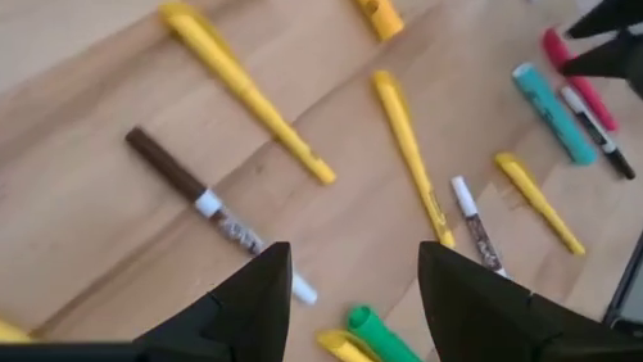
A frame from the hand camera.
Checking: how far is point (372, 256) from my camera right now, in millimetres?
about 276mm
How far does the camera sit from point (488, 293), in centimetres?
about 7.5cm
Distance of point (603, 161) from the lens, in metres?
about 0.433m
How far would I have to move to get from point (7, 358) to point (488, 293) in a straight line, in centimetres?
about 7.0cm
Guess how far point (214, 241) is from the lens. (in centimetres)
about 22.6cm
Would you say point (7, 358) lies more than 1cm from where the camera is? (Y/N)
Y
